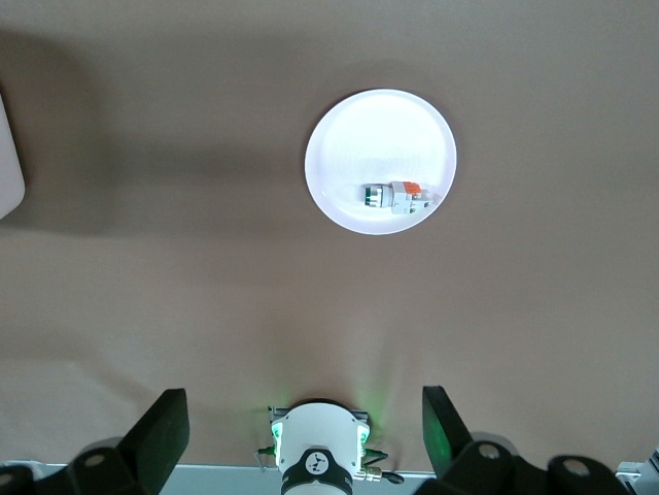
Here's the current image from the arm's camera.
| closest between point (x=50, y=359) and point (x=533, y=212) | point (x=533, y=212) |
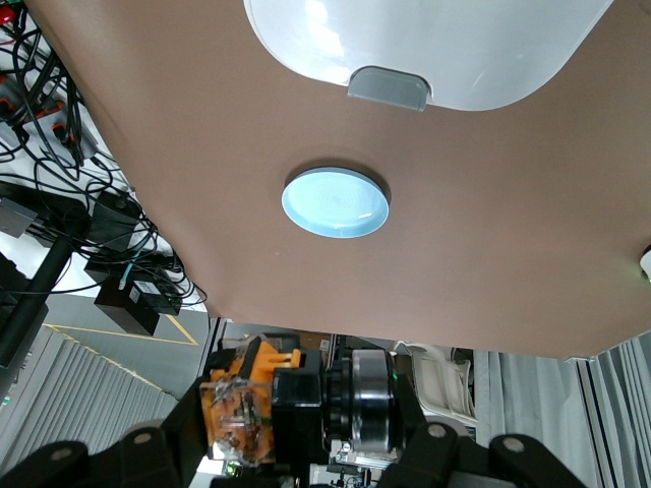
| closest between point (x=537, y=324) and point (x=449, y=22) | point (x=449, y=22) |
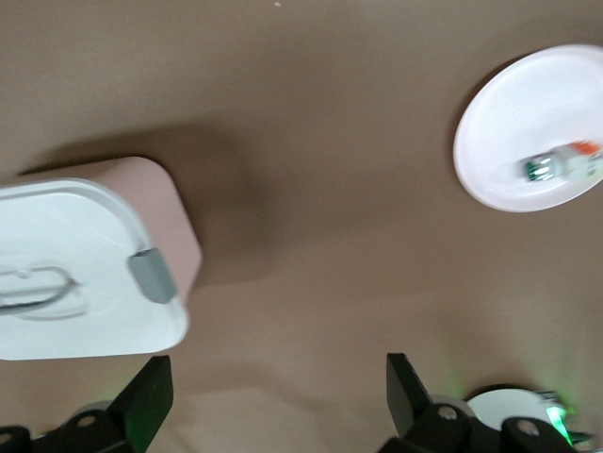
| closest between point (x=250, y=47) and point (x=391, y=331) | point (x=250, y=47) |
